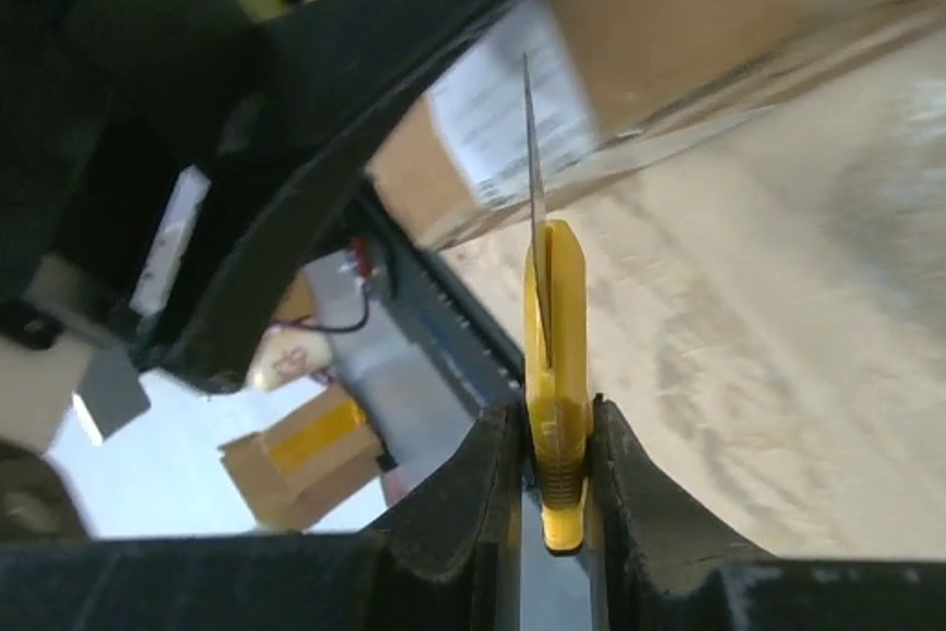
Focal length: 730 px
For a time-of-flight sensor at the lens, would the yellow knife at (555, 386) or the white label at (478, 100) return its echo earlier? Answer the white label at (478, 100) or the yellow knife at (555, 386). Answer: the yellow knife
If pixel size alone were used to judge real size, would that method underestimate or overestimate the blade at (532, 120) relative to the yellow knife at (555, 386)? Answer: underestimate
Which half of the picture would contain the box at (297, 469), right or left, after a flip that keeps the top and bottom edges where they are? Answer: right
